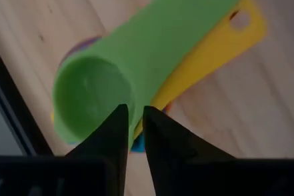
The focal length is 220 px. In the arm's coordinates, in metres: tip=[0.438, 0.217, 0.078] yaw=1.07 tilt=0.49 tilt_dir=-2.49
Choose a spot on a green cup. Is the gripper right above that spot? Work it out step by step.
Green cup: at (105, 92)
Spot straight below the gripper: (174, 87)
Gap right in the picture ≈ -0.033 m
Gap up in the picture ≈ 0.005 m (measured in the arm's xy plane; from this camera angle, the point appears below the landing spot)
Picture right, in the arm's axes = (cos(yaw), sin(yaw)) = (cos(1.07), sin(1.07)) = (0.480, 0.877)
Picture up, in the arm's axes = (-sin(yaw), cos(yaw)) = (-0.877, 0.480)
Move = gap right × picture right + gap up × picture up = -0.033 × (0.480, 0.877) + 0.005 × (-0.877, 0.480) = (-0.020, -0.027) m
New position = tip + move = (0.438, 0.217) + (-0.020, -0.027) = (0.418, 0.190) m
Distance to move = √((-0.020)² + (-0.027)²) = 0.034 m
Lined up (within 0.02 m)? 0.034 ≥ 0.02, so no
